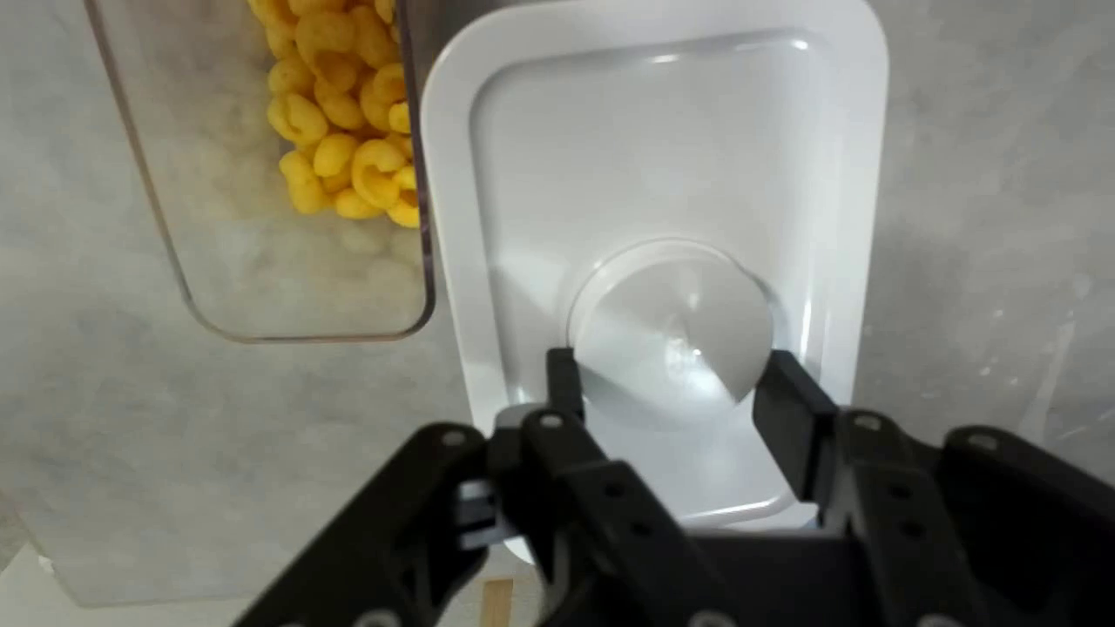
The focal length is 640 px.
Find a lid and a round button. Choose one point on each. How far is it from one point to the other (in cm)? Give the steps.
Lid: pixel (652, 140), depth ≈ 15.0 cm
Round button: pixel (672, 333), depth ≈ 16.0 cm
Gap in the image plane ≈ 4.6 cm
Depth gap = 16.0 - 15.0 = 1.0 cm
Straight-line distance = sqrt(gap in the image plane^2 + depth gap^2) = sqrt(4.6^2 + 1.0^2) = 4.7 cm
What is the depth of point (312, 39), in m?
0.333
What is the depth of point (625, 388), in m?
0.164
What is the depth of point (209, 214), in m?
0.401
